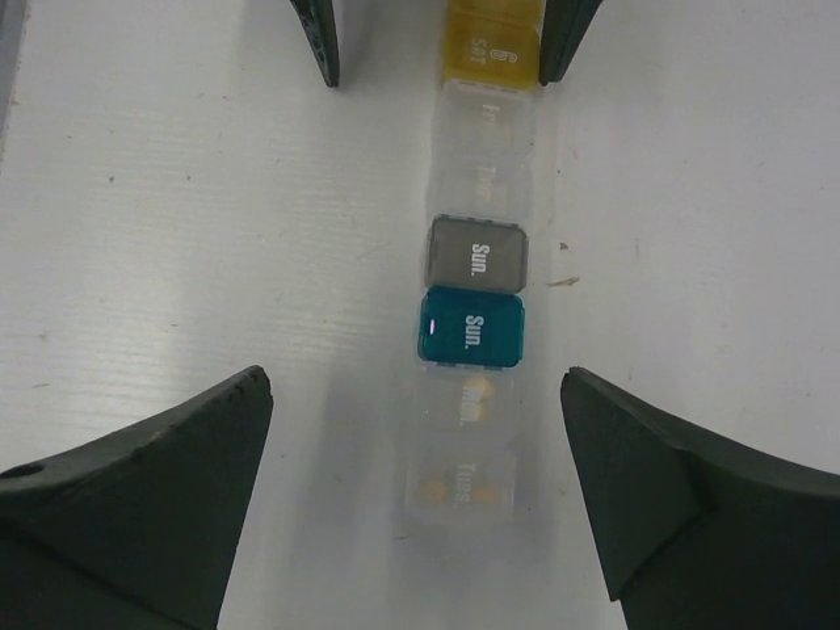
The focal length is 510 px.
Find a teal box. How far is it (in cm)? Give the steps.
Location: (467, 327)
Edges: (420, 323), (523, 332)
Size in pixels = √((523 - 420)² + (332 - 323)²) = 103 px
True size ≈ 4.0 cm
Distance from the camera = focal length · true size / size in pixels = 510 · 4.0 / 103 = 19.8 cm
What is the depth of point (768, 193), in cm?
25.1
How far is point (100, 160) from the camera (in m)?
0.202
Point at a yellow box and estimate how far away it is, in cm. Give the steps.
Location: (486, 51)
Edges: (443, 46), (538, 57)
Size in pixels = √((538 - 443)² + (57 - 46)²) = 96 px
True size ≈ 4.1 cm
Distance from the camera = focal length · true size / size in pixels = 510 · 4.1 / 96 = 21.8 cm
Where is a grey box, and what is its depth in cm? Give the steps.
Location: (477, 255)
Edges: (429, 249), (527, 259)
Size in pixels = √((527 - 429)² + (259 - 249)²) = 99 px
True size ≈ 3.9 cm
Distance from the camera = focal length · true size / size in pixels = 510 · 3.9 / 99 = 20.1 cm
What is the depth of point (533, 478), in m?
0.215
